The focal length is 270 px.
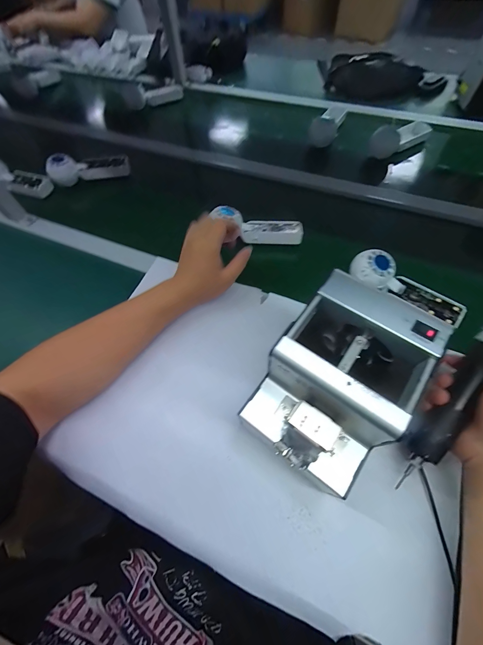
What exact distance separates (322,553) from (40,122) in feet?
4.214

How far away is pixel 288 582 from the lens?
289mm

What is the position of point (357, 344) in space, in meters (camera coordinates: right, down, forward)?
(0.113, 0.021, 0.267)

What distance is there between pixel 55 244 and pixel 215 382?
45.4 centimetres

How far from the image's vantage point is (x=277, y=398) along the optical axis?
29.7 centimetres

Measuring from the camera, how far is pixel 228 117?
1.038 meters

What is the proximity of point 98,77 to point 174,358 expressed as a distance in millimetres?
1252

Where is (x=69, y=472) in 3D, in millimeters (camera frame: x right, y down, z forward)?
(-220, 192, 351)

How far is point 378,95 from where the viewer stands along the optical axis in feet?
2.833

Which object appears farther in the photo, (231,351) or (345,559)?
(231,351)

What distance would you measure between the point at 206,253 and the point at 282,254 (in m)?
0.192

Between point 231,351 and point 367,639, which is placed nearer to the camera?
point 367,639

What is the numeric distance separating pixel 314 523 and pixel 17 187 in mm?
879

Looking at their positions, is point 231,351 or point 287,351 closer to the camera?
point 287,351

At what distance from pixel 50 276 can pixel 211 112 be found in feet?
2.660

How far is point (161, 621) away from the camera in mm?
306

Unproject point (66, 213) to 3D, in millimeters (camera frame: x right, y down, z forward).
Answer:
(-456, -284, 714)

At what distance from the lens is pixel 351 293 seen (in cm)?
28.0

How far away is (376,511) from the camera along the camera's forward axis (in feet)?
0.996

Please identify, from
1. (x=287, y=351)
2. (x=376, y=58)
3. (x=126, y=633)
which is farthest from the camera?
(x=376, y=58)

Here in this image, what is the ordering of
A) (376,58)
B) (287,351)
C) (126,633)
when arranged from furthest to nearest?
(376,58) → (126,633) → (287,351)

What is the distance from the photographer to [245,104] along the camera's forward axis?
0.998m

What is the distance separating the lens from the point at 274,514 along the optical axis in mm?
316
